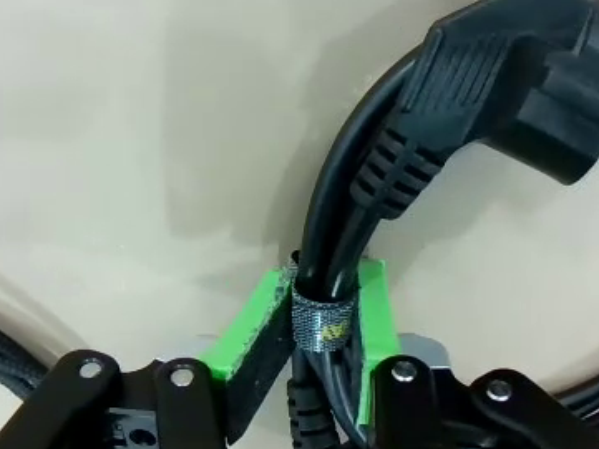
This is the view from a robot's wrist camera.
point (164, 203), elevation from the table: 0 cm
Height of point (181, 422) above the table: 6 cm
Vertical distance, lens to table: 13 cm
